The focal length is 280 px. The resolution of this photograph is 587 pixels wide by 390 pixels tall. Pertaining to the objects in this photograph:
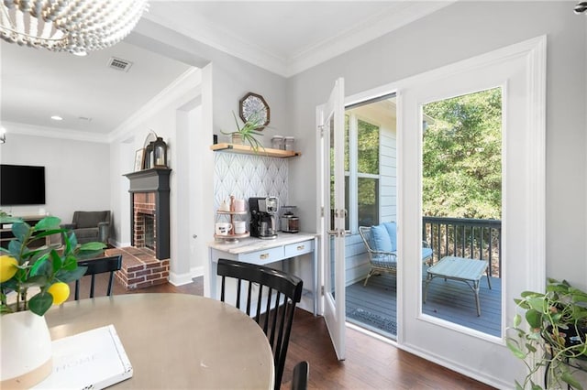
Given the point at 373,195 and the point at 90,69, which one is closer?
the point at 90,69

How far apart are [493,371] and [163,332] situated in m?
1.96

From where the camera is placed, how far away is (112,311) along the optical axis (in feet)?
3.67

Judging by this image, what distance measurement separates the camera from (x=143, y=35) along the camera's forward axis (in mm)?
2043

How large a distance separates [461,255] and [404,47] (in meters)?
1.62

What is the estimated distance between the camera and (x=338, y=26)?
233cm

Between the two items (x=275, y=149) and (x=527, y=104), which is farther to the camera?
(x=275, y=149)

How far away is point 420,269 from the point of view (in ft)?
6.75

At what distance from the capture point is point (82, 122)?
526 centimetres

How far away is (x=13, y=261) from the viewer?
63 cm

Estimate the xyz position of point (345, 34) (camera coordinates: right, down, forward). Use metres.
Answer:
(0.45, -1.40, 2.41)

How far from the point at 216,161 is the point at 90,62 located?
1849 millimetres

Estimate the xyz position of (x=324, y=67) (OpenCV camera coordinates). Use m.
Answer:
(0.30, -1.23, 2.67)

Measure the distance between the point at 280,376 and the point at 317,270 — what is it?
5.61 feet

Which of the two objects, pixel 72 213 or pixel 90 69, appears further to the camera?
pixel 72 213

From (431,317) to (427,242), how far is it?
538 mm

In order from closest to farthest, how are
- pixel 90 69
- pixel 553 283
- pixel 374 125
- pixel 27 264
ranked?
pixel 27 264 < pixel 553 283 < pixel 90 69 < pixel 374 125

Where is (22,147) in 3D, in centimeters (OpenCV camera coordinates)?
(-545, -95, 557)

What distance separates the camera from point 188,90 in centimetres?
334

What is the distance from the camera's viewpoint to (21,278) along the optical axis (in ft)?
2.15

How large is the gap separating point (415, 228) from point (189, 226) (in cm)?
300

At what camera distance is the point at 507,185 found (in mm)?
1697

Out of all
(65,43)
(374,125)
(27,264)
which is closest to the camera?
(27,264)
